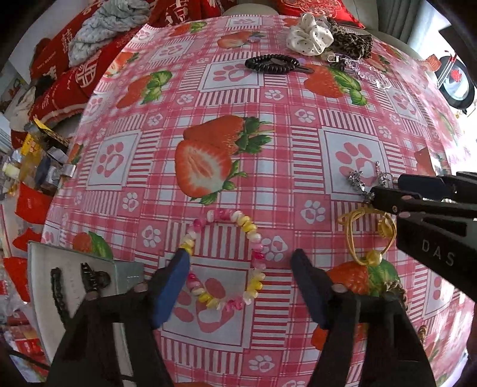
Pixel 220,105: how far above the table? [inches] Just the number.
0.0
